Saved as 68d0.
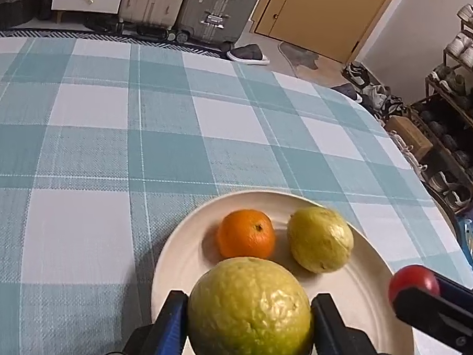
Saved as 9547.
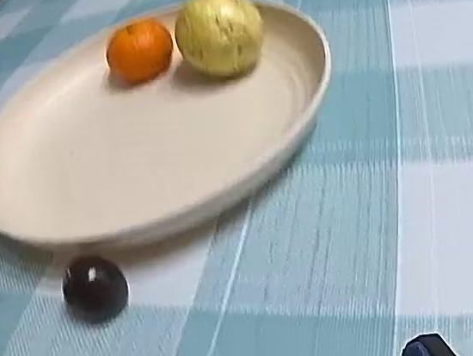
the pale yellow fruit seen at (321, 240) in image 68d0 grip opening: 47 millimeters
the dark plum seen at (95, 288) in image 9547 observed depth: 189 millimeters
